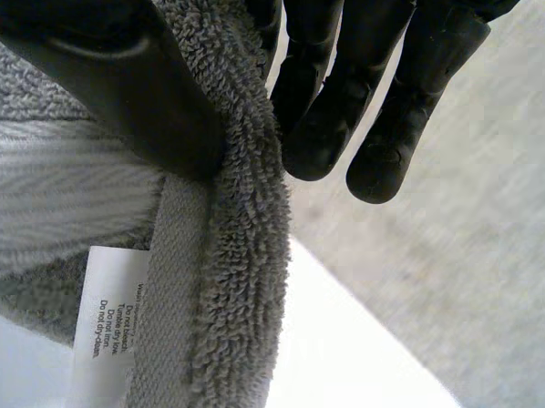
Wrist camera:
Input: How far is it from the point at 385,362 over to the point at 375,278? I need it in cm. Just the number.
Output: 14.6
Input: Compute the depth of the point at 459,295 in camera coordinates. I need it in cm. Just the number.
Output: 61.8
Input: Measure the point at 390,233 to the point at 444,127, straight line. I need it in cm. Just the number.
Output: 20.0
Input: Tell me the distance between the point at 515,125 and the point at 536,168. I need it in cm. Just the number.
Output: 7.3
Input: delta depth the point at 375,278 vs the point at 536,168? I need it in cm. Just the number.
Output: 12.4
